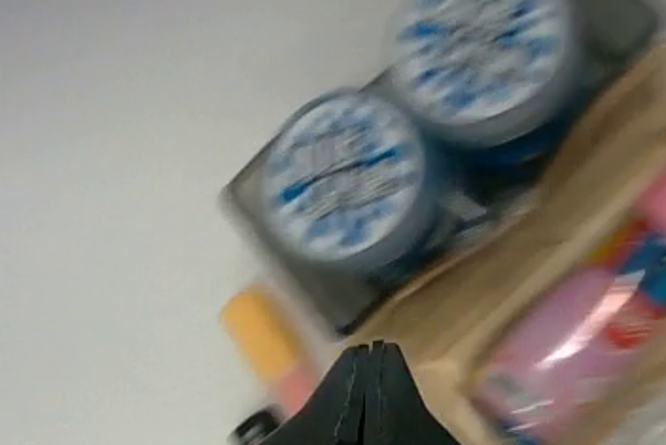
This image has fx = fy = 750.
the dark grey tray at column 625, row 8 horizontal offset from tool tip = right 8.0 centimetres
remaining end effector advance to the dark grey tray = 13.9 centimetres
